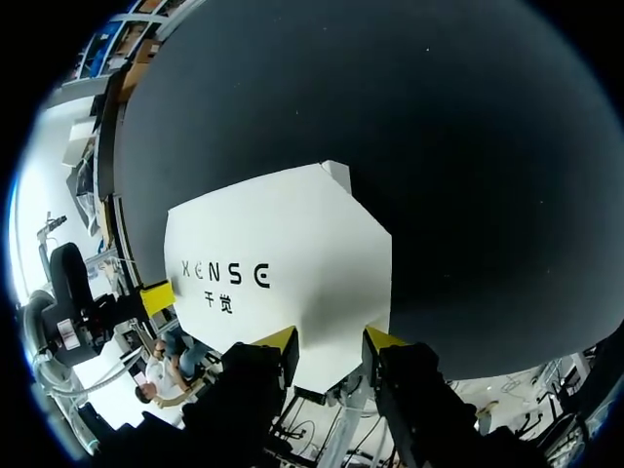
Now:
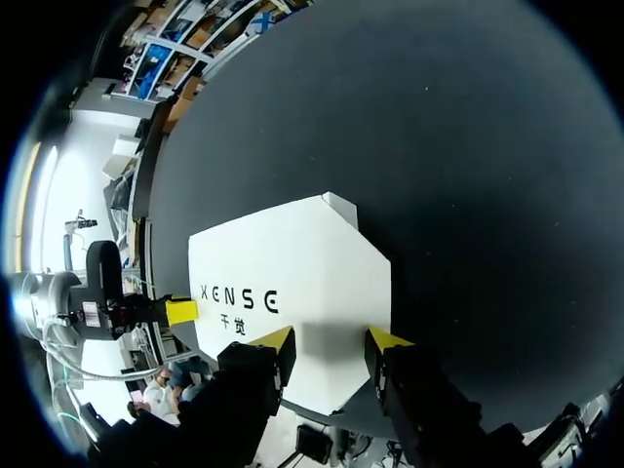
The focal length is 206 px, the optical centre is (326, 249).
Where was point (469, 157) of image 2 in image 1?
[468, 131]
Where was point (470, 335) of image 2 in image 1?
[458, 294]
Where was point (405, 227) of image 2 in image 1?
[401, 194]
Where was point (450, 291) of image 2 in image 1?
[442, 255]
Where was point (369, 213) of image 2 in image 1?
[364, 177]
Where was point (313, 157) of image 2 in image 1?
[299, 116]
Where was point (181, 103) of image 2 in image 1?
[136, 68]
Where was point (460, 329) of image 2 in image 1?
[449, 288]
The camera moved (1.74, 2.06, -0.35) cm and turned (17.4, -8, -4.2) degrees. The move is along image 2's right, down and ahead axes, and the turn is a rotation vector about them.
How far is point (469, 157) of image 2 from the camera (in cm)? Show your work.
Same point in image 1: (468, 131)
Lens distortion: too large to triangulate
Estimated depth ≈ 10.3 cm
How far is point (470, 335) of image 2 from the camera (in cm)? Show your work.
Same point in image 1: (458, 294)
Lens distortion: too large to triangulate
Estimated depth ≈ 10.2 cm
